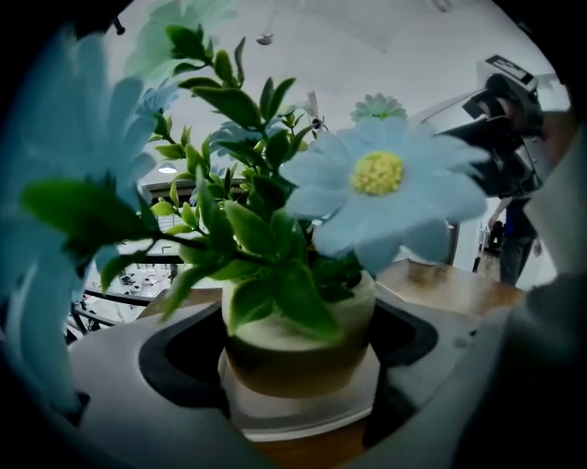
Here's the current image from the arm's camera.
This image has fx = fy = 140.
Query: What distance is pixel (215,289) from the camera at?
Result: About 29.4cm
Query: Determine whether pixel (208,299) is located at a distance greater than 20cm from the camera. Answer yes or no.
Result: Yes
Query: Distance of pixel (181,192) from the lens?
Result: About 33.0cm
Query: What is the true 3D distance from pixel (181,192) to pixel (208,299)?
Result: About 31.1cm
